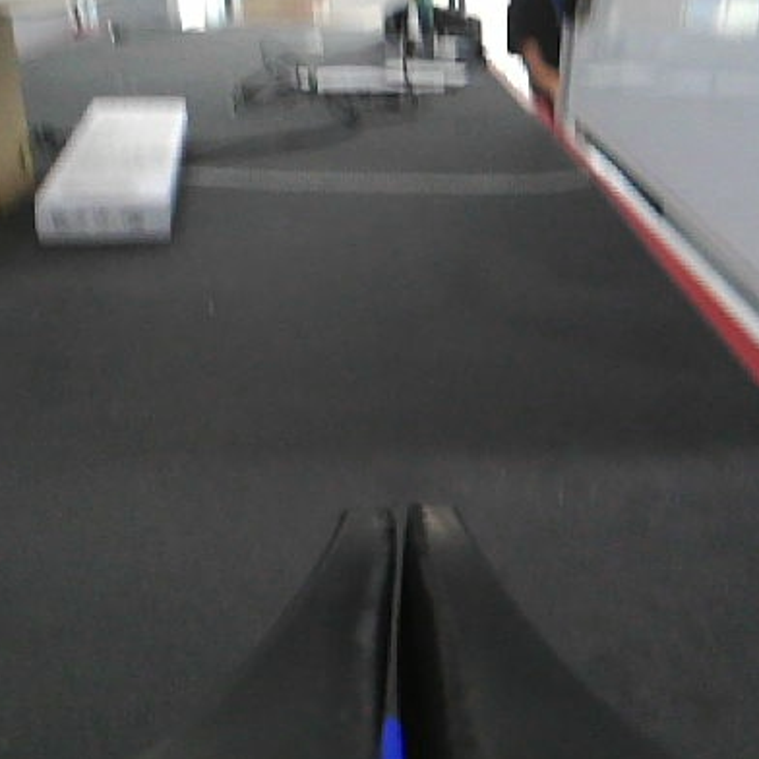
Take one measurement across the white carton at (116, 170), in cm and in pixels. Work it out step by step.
True size ≈ 14.7 cm
Endpoints: (51, 170), (177, 170)
Size in pixels = 177 - 51 = 126 px
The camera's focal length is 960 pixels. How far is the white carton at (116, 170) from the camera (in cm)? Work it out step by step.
Depth = focal length × true size / size in pixels = 960 × 14.7 / 126 = 112.0 cm
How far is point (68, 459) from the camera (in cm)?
63.1
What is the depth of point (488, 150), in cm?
152.3
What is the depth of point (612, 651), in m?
0.475
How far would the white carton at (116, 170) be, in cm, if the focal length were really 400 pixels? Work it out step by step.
Depth = focal length × true size / size in pixels = 400 × 14.7 / 126 = 46.7 cm
